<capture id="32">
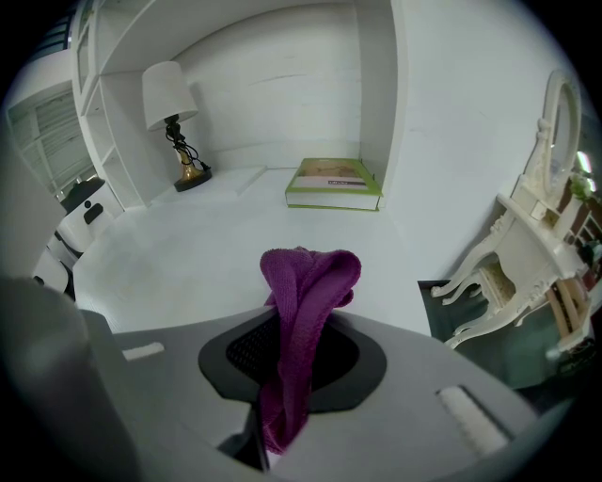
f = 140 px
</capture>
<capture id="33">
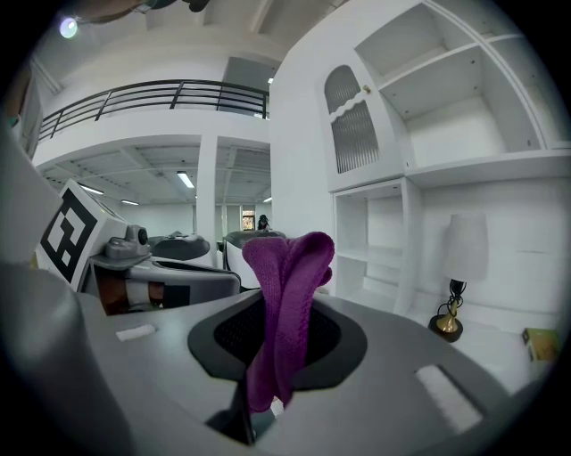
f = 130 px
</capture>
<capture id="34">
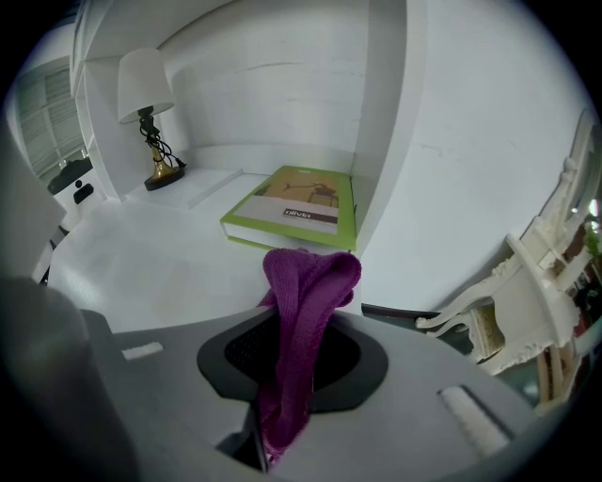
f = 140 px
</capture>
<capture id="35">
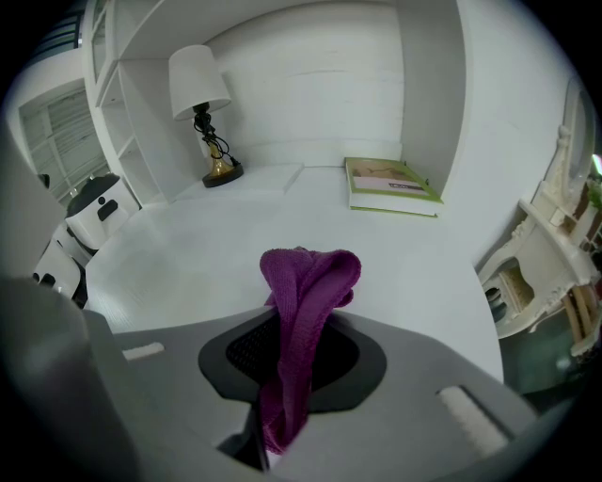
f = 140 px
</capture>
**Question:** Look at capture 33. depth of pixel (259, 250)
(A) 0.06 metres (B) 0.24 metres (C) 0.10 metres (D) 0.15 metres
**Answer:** C

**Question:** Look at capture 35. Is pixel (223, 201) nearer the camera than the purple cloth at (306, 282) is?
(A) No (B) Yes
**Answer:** A

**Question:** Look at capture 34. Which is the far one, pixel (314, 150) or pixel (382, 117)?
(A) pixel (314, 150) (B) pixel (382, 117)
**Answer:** A

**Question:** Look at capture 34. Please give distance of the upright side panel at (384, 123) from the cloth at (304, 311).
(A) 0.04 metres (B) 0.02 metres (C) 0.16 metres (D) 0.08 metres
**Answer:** C

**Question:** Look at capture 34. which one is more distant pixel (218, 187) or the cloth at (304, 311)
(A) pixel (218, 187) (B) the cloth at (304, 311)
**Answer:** A

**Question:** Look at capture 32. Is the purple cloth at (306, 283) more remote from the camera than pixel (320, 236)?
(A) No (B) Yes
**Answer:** A

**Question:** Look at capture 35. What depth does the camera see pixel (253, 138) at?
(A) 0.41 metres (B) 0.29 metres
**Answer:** A

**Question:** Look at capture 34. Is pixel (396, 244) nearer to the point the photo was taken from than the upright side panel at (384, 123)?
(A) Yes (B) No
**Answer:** B

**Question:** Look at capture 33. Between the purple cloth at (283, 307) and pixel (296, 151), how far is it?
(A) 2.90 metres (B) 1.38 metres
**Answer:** B

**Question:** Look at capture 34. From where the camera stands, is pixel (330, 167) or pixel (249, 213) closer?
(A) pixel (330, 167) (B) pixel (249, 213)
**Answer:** B

